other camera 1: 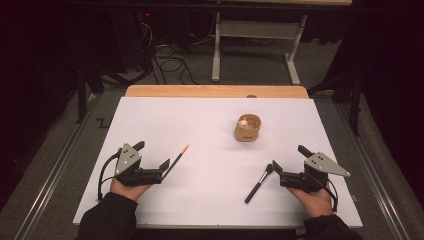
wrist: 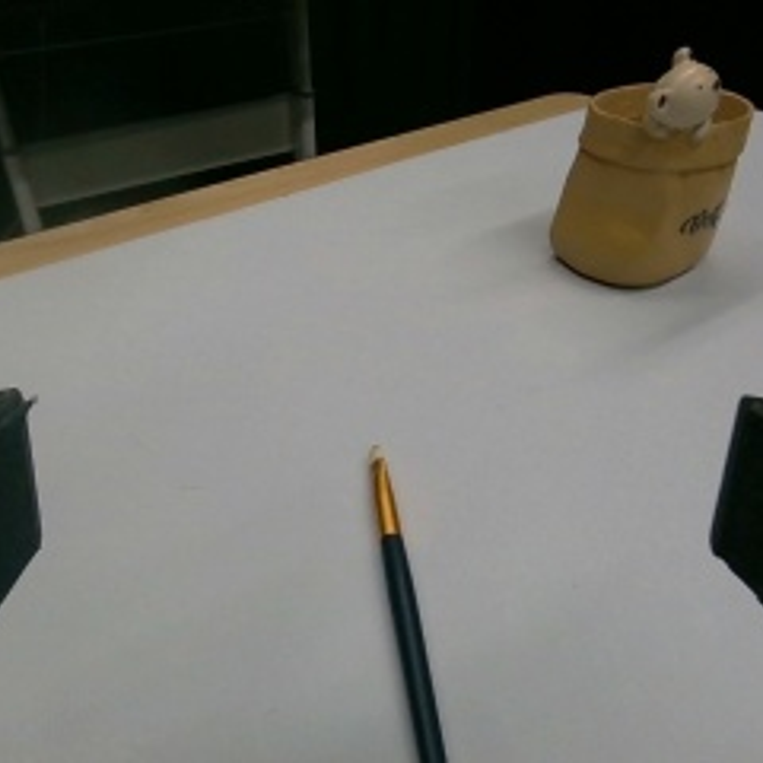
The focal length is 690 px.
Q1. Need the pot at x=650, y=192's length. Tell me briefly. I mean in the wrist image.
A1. That's around 103 mm.

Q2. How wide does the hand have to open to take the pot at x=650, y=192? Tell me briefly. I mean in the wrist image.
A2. I'd put it at 73 mm.

